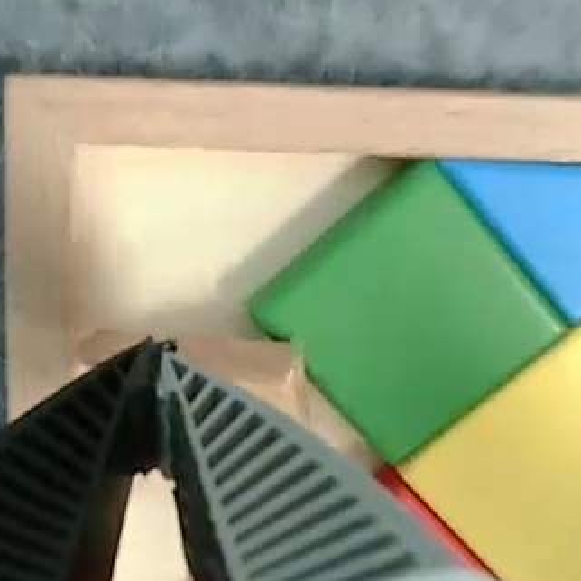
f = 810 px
Which way should the green square at pixel (414, 314) slide to reach the nearer side edge of the photo, left or right? -> right
Does moving the big yellow triangle at pixel (567, 480) to the image centre require increasing its x-coordinate? -> no
If you slide a card upward over the picture from the bottom, which of the big yellow triangle at pixel (567, 480) or the green square at pixel (414, 314) disappears later? -> the green square
If a sheet were pulled sideways across the picture so it covered the green square at pixel (414, 314) before the big yellow triangle at pixel (567, 480), which side would it come from, right or left? -> left
